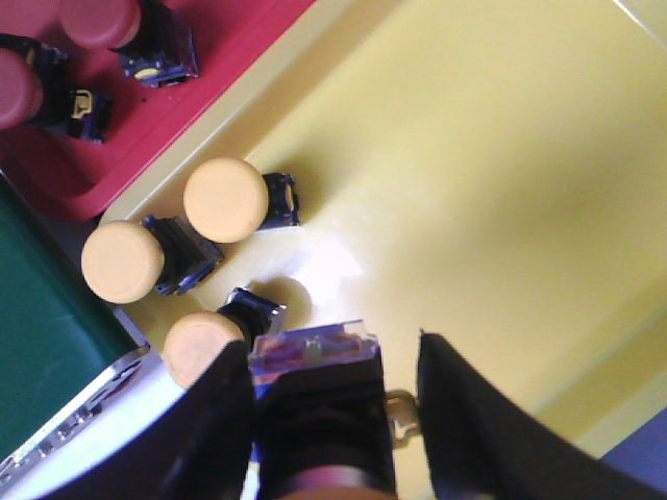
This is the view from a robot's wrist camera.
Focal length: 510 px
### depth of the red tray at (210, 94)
Approx. 11.0 in.

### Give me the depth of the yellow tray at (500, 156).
Approx. 11.1 in.

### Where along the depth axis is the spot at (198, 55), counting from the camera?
Approx. 12.2 in.

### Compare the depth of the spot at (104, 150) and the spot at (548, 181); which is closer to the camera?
The spot at (548, 181).

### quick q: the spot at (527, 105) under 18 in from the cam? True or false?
True.

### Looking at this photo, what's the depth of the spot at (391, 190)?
Approx. 11.5 in.

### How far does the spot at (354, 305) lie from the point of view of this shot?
Approx. 11.6 in.

